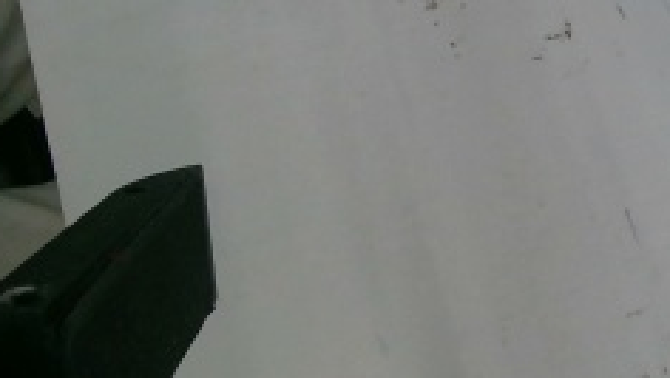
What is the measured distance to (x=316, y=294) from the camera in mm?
269

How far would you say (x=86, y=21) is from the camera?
0.982ft

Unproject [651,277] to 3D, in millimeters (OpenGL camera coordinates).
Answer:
(142, -40, -262)

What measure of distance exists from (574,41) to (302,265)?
0.167 m

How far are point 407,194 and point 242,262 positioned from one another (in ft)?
0.252

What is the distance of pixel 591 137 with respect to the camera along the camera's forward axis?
276 millimetres

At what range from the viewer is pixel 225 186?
0.921 feet

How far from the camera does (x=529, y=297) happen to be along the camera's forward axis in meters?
0.263

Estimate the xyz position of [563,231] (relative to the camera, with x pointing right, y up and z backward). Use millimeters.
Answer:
(103, -19, -268)

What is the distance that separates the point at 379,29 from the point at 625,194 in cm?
13.9

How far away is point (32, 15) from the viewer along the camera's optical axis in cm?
30.2

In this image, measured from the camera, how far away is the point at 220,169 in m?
0.282

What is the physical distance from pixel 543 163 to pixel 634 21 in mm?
89

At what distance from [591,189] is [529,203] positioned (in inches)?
1.20

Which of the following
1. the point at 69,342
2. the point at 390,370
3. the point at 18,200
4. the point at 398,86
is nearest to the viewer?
the point at 69,342

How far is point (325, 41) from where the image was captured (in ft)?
0.957

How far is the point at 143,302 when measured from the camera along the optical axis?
3.09 inches

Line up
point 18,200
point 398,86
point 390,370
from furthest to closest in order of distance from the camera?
point 18,200 → point 398,86 → point 390,370

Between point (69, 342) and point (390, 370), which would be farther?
point (390, 370)

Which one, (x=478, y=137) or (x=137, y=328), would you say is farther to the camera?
(x=478, y=137)

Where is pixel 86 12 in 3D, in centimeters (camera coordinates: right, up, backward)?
(-11.4, 8.2, -30.0)

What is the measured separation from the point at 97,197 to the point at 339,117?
109mm

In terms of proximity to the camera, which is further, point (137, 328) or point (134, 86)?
point (134, 86)
